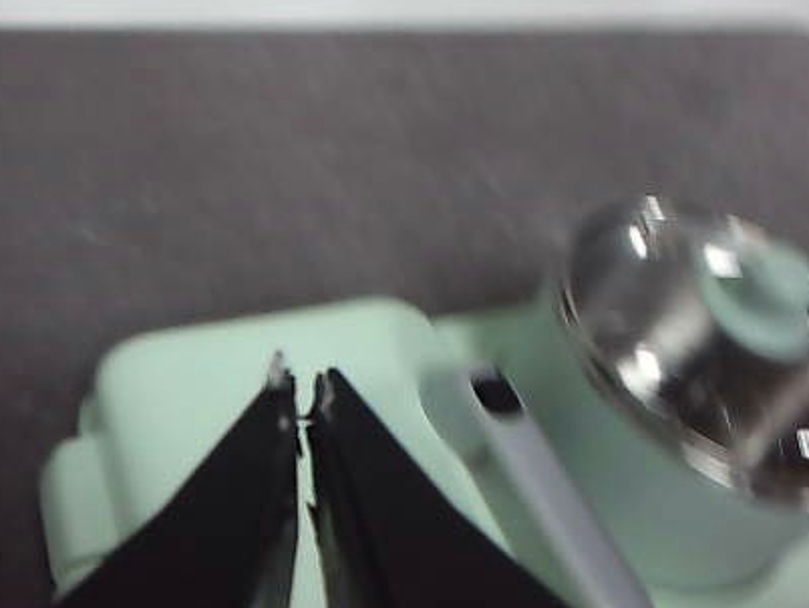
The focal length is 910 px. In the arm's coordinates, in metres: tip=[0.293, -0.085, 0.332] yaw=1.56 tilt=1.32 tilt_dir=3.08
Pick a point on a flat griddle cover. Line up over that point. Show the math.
Flat griddle cover: pixel (202, 393)
Where the gripper would land: below the picture
Error right in the picture ~ -0.007 m
Error up in the picture ~ 0.177 m
Picture right, in the arm's axes = (cos(yaw), sin(yaw)) = (cos(1.56), sin(1.56)) = (0.011, 1.000)
Picture up, in the arm's axes = (-sin(yaw), cos(yaw)) = (-1.000, 0.011)
Move = error right * picture right + error up * picture up = -0.007 * (0.011, 1.000) + 0.177 * (-1.000, 0.011) = (-0.177, -0.005) m
New position = tip + move = (0.293, -0.085) + (-0.177, -0.005) = (0.116, -0.090) m
Distance to move = sqrt((-0.177)**2 + (-0.005)**2) = 0.177 m
Lined up before the move (within 0.02 m)? 0.177 >= 0.02, so no
